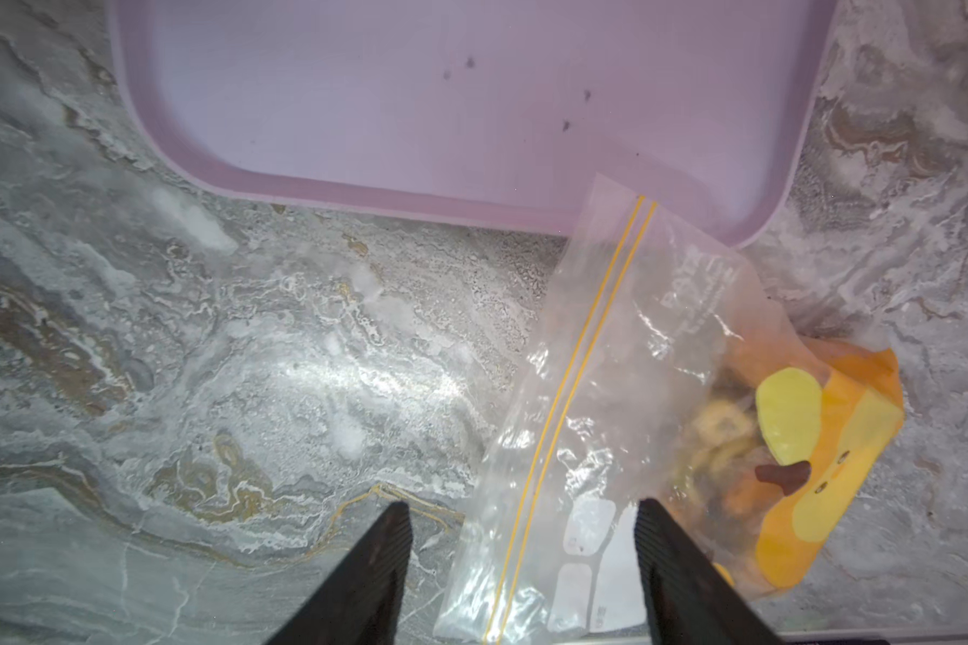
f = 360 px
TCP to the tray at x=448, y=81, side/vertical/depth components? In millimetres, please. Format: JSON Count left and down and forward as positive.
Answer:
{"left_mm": 30, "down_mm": -101, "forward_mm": 110}
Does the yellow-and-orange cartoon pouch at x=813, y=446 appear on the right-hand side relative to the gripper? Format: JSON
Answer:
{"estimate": true}
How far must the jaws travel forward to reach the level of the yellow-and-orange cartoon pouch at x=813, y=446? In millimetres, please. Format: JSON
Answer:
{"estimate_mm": 59}
